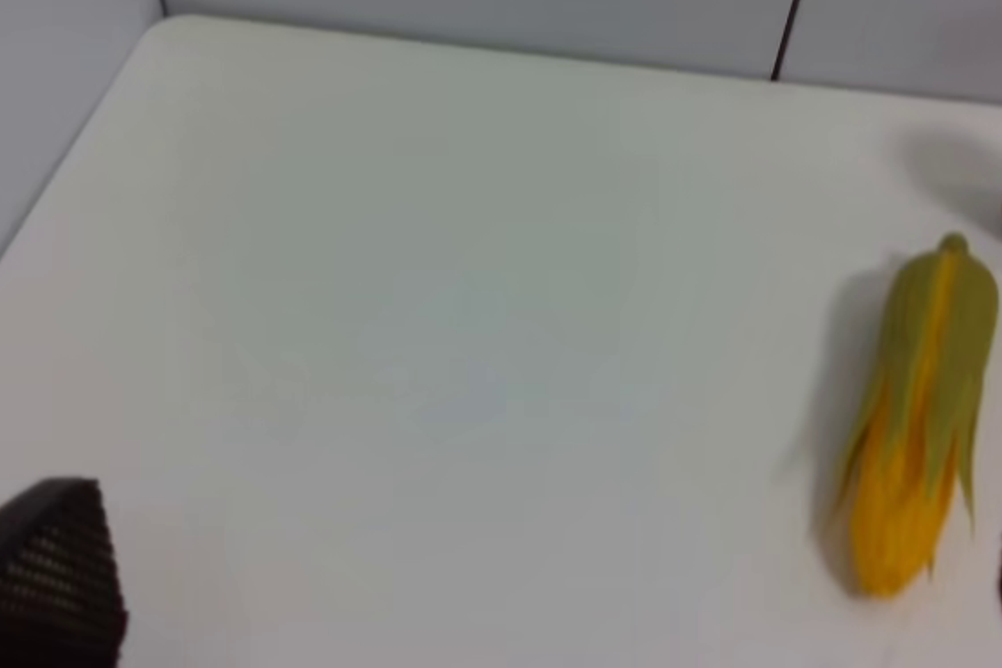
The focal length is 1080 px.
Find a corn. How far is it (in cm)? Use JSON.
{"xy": [915, 411], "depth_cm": 41.2}
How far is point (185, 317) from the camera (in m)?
0.48
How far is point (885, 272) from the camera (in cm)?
52.2
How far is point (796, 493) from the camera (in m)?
0.43
